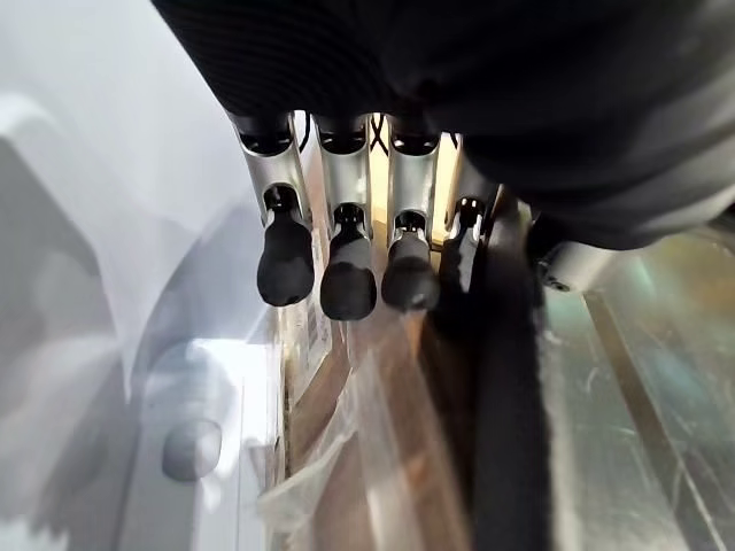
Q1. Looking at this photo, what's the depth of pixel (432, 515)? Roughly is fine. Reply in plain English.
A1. Roughly 4 in from the viewpoint.

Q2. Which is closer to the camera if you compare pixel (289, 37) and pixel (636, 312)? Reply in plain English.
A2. Pixel (289, 37) is in front.

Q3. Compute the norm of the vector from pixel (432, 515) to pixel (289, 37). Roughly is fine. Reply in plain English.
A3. I get 5 in.

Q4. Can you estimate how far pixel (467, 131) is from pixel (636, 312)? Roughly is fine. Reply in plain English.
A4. Around 4 in, point to point.

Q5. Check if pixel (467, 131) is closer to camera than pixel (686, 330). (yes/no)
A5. Yes

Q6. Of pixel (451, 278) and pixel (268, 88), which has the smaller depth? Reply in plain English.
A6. Pretty sure it's pixel (268, 88).

